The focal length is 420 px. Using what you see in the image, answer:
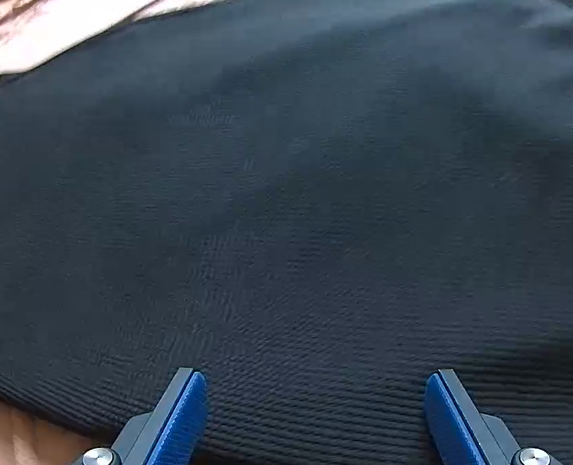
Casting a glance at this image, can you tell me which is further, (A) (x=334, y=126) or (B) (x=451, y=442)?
(A) (x=334, y=126)

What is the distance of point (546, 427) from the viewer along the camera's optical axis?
10.0 centimetres

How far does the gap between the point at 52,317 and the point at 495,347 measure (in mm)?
182

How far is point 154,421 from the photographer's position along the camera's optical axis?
0.301 feet

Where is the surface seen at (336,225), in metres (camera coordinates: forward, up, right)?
(0.162, 0.003, 0.019)

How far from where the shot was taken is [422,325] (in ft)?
0.429

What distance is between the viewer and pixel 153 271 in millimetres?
174

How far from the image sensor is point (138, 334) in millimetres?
159

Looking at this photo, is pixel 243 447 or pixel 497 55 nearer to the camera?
pixel 243 447

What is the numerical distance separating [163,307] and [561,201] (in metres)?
0.161

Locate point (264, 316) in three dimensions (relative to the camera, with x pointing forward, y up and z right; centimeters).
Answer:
(15.0, -3.0, -0.8)

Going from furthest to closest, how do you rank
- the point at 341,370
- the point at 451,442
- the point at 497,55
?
1. the point at 497,55
2. the point at 341,370
3. the point at 451,442

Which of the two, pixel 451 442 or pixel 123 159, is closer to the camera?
pixel 451 442

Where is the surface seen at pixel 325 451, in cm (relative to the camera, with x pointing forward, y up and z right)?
(11.3, -6.3, 1.1)

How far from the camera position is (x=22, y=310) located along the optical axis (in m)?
0.178

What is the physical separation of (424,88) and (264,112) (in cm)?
7.6

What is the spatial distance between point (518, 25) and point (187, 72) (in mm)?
190

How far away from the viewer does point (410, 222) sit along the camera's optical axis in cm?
15.5

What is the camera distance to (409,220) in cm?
15.5

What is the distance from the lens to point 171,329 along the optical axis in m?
0.157

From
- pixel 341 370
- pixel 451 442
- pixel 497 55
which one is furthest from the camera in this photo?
pixel 497 55

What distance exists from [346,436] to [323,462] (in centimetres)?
1.0
